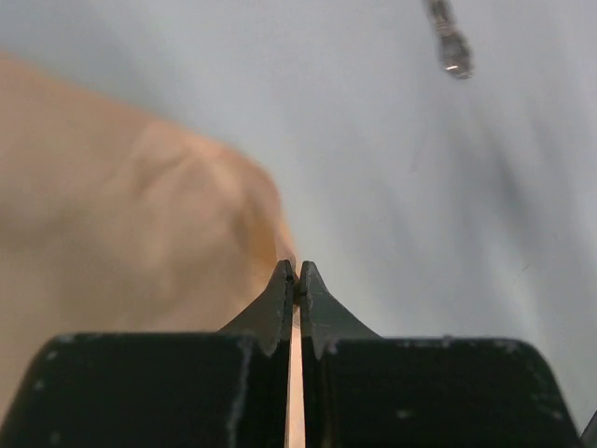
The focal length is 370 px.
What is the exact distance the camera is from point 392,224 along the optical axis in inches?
8.20

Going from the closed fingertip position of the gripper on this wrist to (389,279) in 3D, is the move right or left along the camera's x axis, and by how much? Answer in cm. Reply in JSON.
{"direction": "right", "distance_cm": 5.2}

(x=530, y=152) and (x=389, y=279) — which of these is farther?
(x=530, y=152)

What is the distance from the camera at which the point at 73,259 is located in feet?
0.478

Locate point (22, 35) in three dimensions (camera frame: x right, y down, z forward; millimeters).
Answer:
(-100, -69, 130)

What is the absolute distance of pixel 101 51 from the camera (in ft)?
0.461

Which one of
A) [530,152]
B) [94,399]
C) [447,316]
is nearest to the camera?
[94,399]

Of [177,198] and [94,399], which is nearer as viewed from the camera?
[94,399]

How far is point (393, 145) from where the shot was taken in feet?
0.676

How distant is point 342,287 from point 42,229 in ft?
0.453

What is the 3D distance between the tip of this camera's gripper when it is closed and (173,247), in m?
0.058

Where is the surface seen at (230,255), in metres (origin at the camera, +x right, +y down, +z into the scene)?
(-0.034, 0.013, 0.174)

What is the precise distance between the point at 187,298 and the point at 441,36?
8.20 inches

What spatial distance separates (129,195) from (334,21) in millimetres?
132

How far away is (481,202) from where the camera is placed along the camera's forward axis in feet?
0.790

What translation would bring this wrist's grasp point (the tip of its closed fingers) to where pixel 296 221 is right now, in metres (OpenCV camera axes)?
(-0.001, -0.020, 0.032)

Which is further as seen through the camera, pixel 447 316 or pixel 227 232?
pixel 447 316

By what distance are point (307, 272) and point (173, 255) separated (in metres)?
0.069

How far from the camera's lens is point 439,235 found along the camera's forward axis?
225 millimetres

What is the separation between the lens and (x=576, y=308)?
0.290 metres

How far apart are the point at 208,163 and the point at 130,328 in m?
0.080

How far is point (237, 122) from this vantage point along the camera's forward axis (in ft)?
0.542

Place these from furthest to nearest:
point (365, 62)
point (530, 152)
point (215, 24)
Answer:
point (530, 152), point (365, 62), point (215, 24)

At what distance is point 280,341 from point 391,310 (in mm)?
149

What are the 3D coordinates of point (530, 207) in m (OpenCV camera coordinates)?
(0.167, -0.014, 0.264)

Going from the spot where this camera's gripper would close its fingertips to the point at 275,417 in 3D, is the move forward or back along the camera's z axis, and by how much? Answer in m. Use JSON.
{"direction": "back", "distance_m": 0.088}

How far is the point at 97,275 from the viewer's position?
0.492 ft
